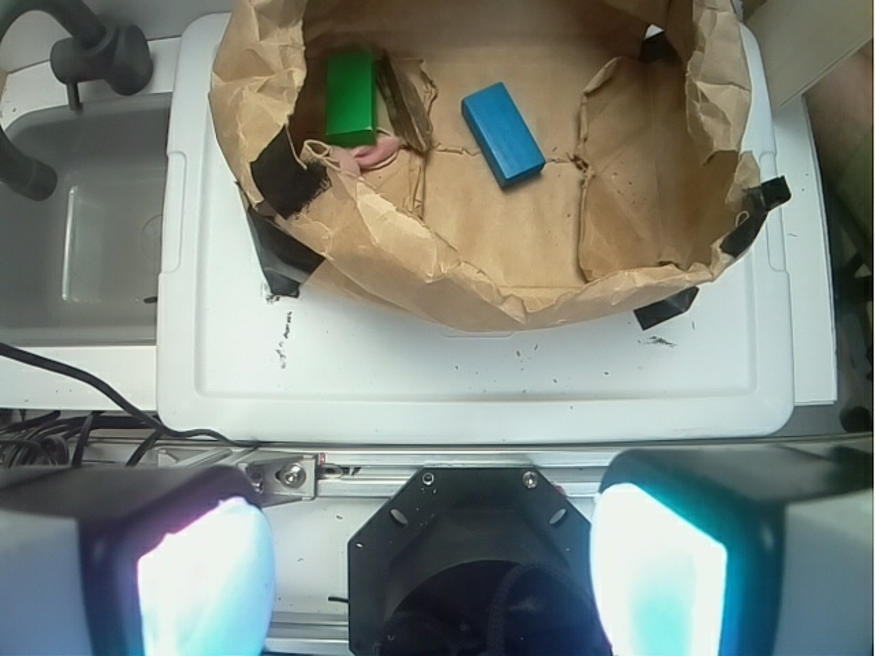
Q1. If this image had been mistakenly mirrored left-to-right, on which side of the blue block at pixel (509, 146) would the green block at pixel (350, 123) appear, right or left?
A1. Right

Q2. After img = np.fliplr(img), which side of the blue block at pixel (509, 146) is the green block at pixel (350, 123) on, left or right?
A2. Right

